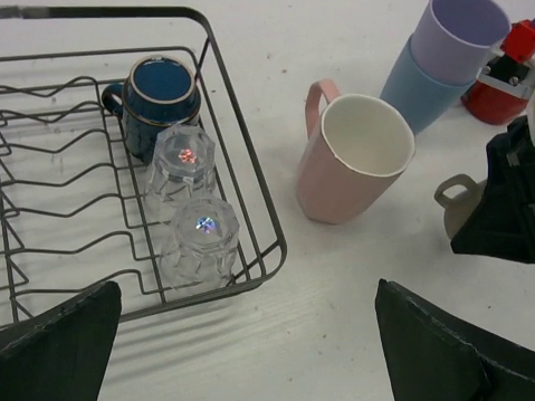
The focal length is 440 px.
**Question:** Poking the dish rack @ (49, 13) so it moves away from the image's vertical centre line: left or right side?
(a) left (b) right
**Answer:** b

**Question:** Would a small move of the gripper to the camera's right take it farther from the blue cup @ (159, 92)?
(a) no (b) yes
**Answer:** b

